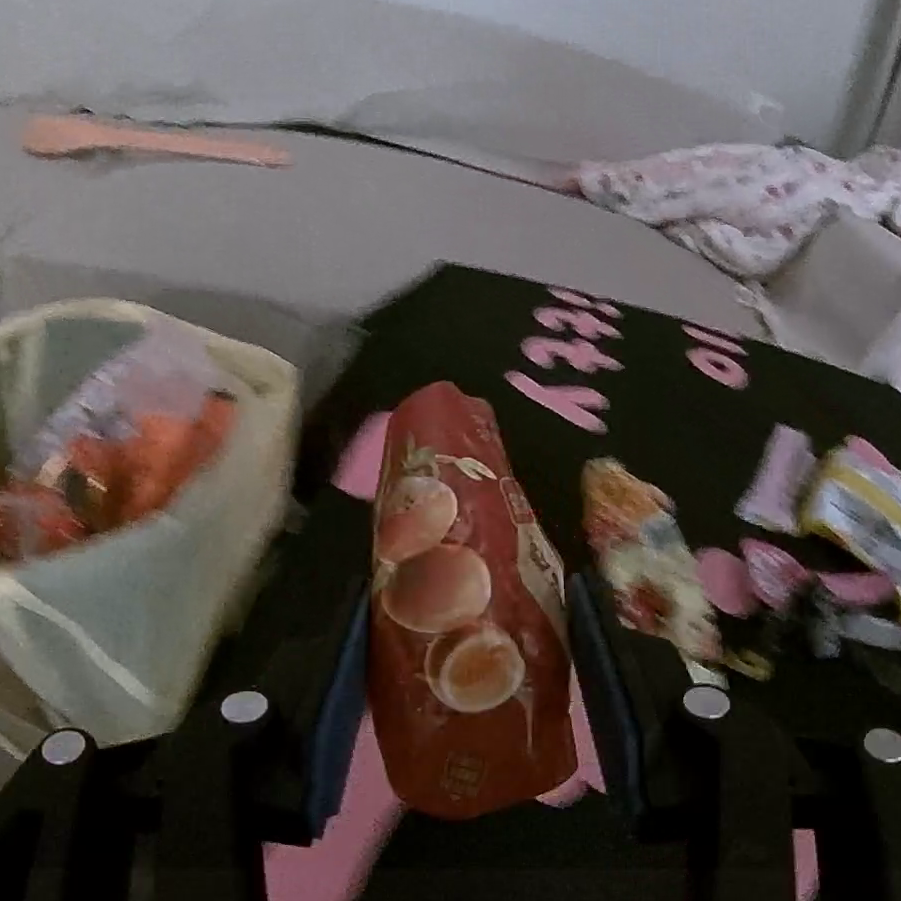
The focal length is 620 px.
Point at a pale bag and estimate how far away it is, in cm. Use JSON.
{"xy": [99, 486], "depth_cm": 24.5}
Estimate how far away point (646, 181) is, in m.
0.980
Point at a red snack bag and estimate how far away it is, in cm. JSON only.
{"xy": [469, 606], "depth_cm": 10.7}
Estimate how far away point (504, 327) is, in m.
0.490
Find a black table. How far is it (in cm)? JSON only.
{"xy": [679, 366], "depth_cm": 49.8}
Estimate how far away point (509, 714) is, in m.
0.098
